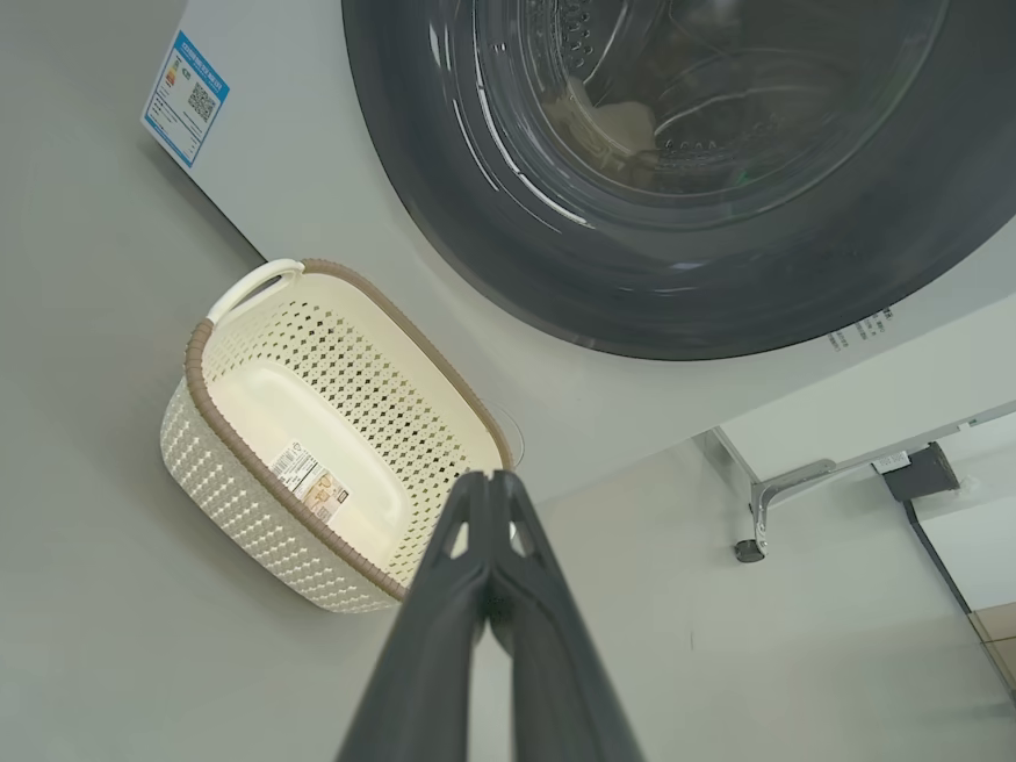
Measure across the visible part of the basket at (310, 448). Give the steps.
Physical size ~ 23.8 cm
Opposite edges: (230, 534), (419, 333)
Size in pixels = sqrt((419 - 230)**2 + (534 - 333)**2) = 276 px
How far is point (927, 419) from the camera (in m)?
1.07
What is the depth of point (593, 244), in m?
0.44
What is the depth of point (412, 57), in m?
0.41
